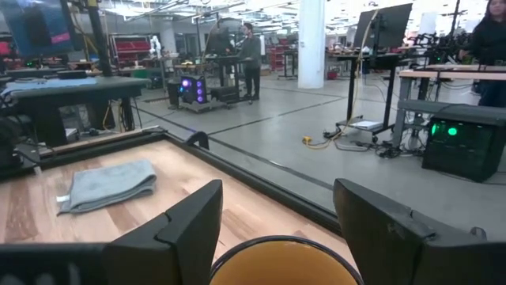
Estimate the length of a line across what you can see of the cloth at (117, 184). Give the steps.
True span ~ 15.3 cm
Edges: (69, 194), (155, 177)
Span in pixels = sqrt((155 - 69)**2 + (194 - 177)**2) = 88 px
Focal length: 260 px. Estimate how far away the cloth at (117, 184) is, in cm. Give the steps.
Distance = focal length * true span / span in pixels = 260 * 15.3 / 88 = 45.2 cm
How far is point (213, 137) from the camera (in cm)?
345.8
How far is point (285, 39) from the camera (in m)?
5.705
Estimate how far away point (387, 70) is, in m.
2.857
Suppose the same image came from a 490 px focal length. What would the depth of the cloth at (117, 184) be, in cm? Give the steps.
Distance = focal length * true span / span in pixels = 490 * 15.3 / 88 = 85.2 cm
